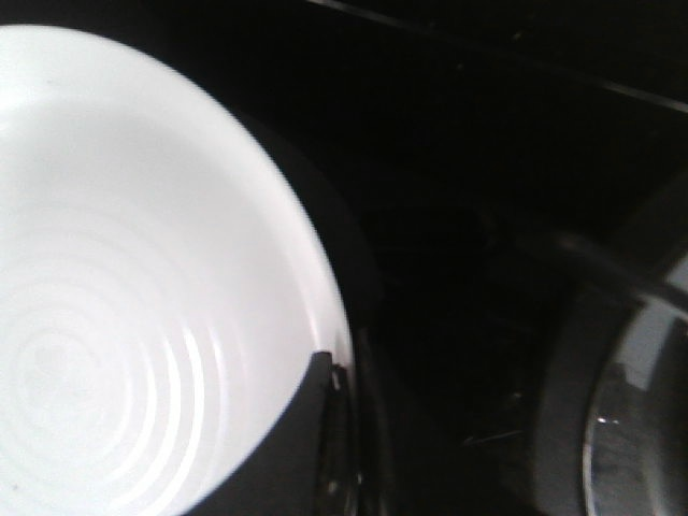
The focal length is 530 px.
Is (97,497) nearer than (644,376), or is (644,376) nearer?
(644,376)

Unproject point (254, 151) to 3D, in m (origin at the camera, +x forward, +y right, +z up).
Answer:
(0.136, -0.022, 0.024)

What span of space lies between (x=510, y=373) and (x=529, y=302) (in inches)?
0.76

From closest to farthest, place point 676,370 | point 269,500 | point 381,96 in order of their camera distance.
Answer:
point 269,500, point 676,370, point 381,96

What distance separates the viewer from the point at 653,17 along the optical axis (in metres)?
0.13

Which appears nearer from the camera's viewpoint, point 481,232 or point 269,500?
point 269,500

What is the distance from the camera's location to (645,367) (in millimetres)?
124

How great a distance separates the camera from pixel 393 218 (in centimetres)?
14.5

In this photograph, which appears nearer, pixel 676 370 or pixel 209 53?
pixel 676 370

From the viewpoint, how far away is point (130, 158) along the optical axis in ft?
0.47

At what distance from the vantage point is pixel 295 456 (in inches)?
3.04

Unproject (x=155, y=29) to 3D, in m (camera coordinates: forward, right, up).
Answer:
(0.153, -0.053, 0.062)

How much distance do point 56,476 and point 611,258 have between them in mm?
157

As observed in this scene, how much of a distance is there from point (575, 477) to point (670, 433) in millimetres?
24

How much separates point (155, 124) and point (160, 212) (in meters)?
0.02

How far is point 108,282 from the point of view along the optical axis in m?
0.15

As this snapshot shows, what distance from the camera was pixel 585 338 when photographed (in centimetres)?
12.5

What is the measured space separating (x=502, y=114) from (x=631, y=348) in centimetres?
6.5

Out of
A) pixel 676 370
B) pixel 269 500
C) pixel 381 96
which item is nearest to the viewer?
pixel 269 500

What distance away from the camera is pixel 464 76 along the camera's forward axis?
14.1 centimetres

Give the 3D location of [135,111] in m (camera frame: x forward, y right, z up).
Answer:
(0.140, -0.054, 0.035)

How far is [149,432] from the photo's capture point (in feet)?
0.48
